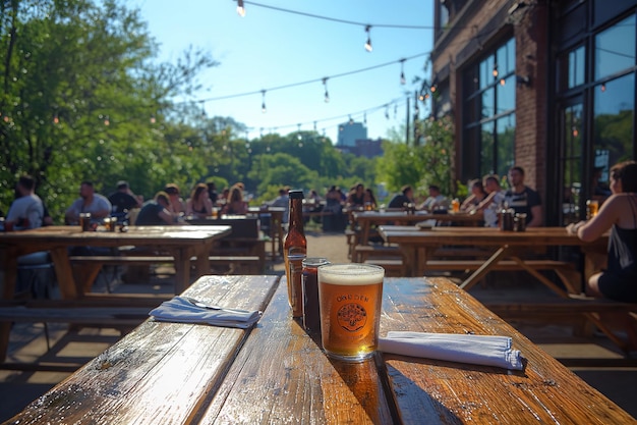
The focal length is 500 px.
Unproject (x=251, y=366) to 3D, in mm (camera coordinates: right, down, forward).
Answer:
(-142, 327, 1062)

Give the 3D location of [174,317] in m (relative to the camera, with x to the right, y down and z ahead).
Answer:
(-0.41, 0.30, 1.43)

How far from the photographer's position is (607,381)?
316cm

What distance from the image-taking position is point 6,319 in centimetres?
311

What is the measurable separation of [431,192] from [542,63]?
323 cm

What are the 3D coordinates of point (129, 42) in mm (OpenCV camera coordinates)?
(-4434, -3991, 11742)

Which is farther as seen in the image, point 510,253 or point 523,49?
point 523,49

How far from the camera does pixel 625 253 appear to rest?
124 inches

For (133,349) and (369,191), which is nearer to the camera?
(133,349)

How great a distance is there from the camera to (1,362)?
3432mm

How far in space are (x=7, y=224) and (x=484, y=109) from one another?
788 centimetres

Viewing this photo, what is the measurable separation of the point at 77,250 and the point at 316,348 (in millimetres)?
5316

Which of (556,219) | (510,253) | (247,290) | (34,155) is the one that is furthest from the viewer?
(34,155)

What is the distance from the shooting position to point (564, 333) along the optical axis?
4168mm

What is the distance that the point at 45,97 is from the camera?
29.4 feet

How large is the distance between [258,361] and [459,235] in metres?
2.70

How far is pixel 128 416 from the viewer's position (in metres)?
0.83

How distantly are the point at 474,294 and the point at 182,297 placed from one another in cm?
368

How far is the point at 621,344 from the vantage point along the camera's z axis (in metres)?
3.13

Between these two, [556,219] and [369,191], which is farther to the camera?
[369,191]

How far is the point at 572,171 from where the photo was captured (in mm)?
5918

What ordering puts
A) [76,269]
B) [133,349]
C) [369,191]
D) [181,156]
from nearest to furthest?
[133,349] → [76,269] → [369,191] → [181,156]

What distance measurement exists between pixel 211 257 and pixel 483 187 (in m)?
4.12
